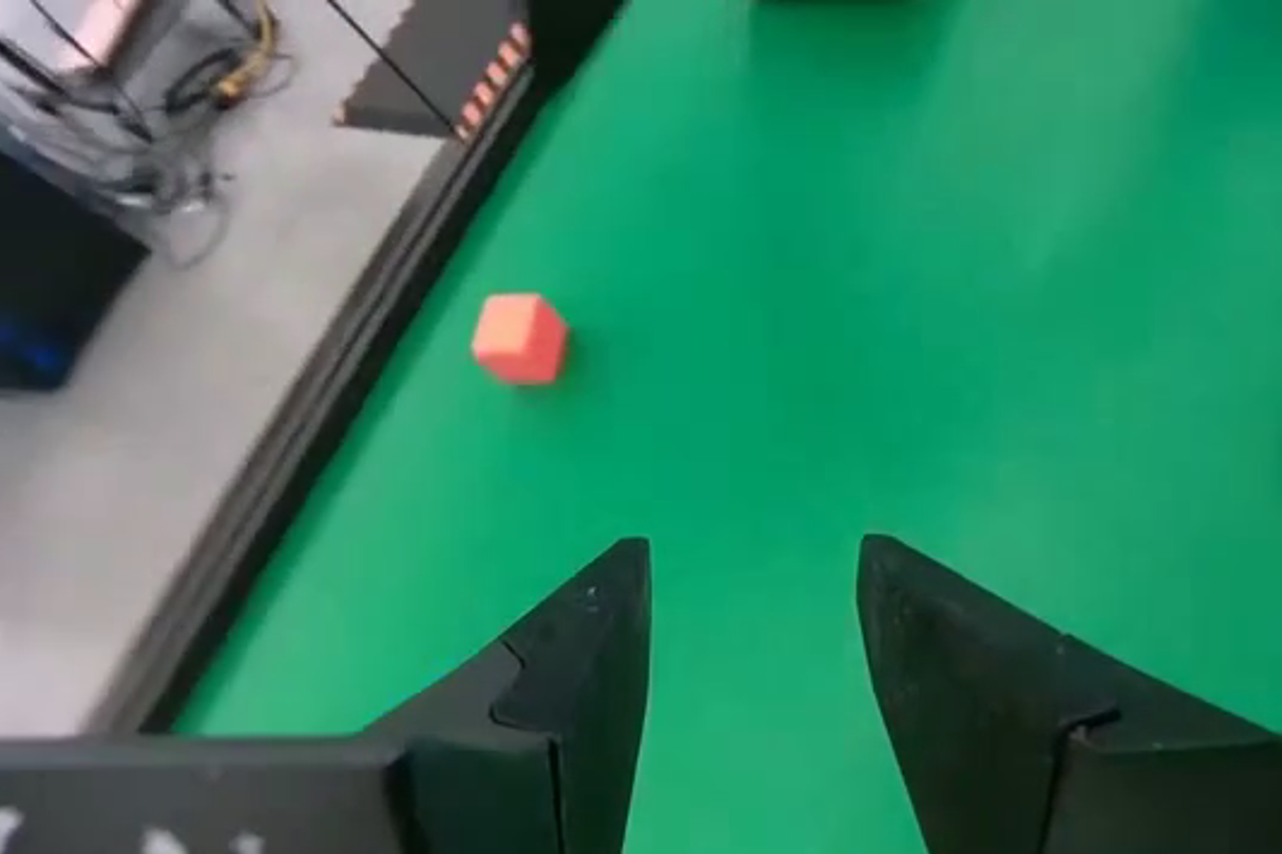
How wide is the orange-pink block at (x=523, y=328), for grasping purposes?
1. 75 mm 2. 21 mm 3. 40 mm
3
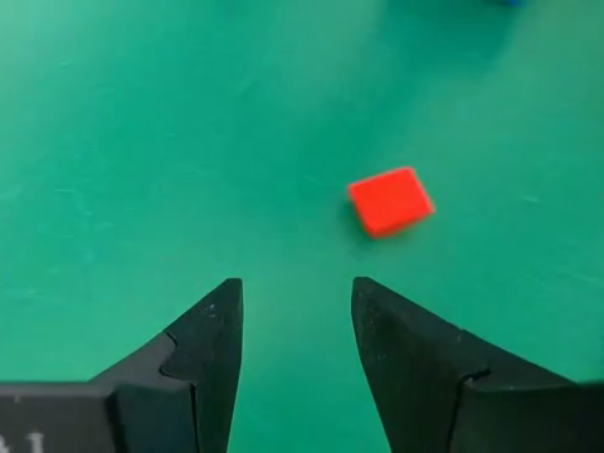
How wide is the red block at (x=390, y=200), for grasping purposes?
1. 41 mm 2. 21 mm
1
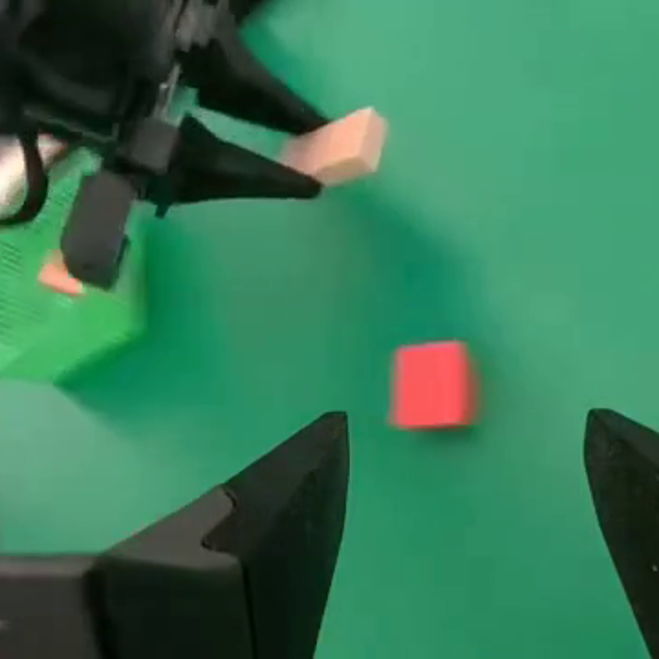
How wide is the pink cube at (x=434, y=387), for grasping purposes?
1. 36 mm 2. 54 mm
1
